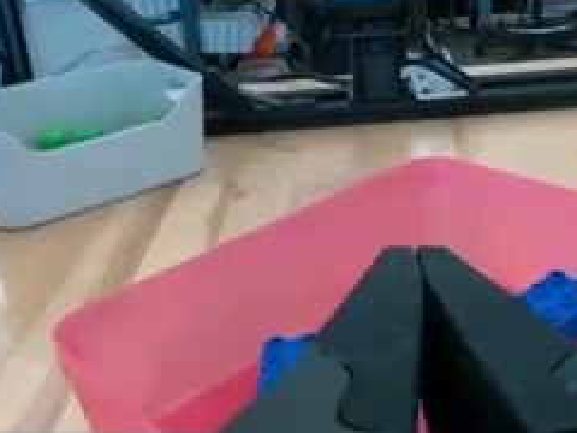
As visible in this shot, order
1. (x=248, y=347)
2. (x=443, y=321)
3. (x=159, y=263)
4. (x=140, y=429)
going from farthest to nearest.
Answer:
(x=159, y=263)
(x=248, y=347)
(x=140, y=429)
(x=443, y=321)

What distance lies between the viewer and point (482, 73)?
86.4 centimetres

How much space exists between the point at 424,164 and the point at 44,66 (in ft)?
1.551

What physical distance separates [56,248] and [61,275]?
4.5cm

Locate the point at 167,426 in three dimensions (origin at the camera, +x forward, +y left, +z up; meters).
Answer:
(0.373, 0.055, -0.096)

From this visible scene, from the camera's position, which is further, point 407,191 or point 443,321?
point 407,191

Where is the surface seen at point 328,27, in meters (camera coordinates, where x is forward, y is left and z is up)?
(0.723, -0.038, 0.179)

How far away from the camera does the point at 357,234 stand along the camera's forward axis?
439 millimetres

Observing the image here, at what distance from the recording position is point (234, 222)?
0.576 meters

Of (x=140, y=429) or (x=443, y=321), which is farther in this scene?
(x=140, y=429)

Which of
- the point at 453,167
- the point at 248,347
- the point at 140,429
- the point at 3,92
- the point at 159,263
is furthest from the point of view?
the point at 3,92

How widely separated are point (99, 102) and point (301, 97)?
0.650ft

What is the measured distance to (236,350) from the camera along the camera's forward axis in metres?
0.403

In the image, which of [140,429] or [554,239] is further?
[554,239]

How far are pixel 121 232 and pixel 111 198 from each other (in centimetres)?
6.1

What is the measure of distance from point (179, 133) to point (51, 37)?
0.727ft

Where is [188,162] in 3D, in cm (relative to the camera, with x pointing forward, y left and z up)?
(66.1, 8.3, 4.7)

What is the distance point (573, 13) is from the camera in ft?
13.288

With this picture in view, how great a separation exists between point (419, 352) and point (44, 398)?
36.6cm

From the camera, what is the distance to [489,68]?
0.878m

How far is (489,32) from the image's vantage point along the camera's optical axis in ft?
12.524

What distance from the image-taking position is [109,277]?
516 mm

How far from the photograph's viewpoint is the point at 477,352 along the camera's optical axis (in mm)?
74
